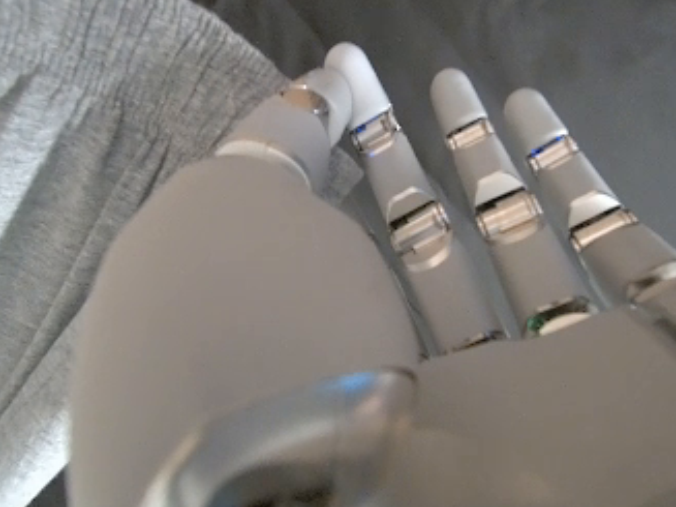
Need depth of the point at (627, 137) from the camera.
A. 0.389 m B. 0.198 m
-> A
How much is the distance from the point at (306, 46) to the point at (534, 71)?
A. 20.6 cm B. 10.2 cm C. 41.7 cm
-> A
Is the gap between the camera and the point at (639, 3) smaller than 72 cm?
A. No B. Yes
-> B
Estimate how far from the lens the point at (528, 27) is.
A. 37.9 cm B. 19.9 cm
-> A
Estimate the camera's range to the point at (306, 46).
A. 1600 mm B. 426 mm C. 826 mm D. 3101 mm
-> B
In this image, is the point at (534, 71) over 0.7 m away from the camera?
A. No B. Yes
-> A
